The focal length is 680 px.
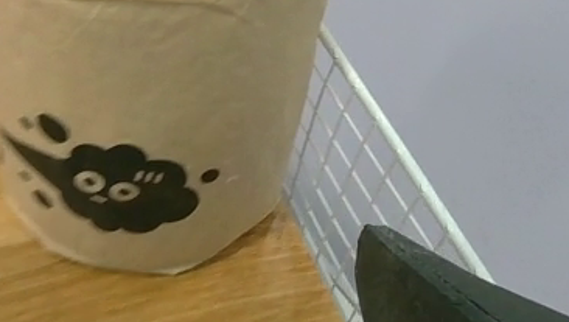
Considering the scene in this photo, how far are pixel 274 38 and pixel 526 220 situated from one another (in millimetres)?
441

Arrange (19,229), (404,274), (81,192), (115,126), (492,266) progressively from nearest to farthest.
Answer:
(404,274) < (115,126) < (81,192) < (19,229) < (492,266)

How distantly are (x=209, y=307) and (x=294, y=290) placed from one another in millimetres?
30

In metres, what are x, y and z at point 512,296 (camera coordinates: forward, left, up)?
(0.104, -0.032, -0.019)

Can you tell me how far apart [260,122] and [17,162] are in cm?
7.4

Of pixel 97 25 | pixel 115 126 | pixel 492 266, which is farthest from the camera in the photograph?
pixel 492 266

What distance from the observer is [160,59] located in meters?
0.15

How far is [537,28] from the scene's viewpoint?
0.49 m

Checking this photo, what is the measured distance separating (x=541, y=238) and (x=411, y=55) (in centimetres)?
17.7

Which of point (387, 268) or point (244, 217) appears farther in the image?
point (244, 217)

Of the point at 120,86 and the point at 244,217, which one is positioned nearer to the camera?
the point at 120,86

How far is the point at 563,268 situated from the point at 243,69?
45.1 cm

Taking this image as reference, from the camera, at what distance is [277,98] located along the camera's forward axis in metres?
0.19

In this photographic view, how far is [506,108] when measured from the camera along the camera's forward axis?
0.53m

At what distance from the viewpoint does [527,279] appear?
0.58 m

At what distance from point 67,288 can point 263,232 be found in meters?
0.07

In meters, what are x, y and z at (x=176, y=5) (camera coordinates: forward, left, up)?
(0.146, 0.024, 0.034)

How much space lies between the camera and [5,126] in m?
0.19

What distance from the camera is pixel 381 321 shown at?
13.3cm

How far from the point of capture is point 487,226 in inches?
23.31

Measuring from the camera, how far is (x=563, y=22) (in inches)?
18.69

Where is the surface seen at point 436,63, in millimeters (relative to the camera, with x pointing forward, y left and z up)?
(570, -120, 80)

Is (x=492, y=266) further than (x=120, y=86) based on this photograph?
Yes
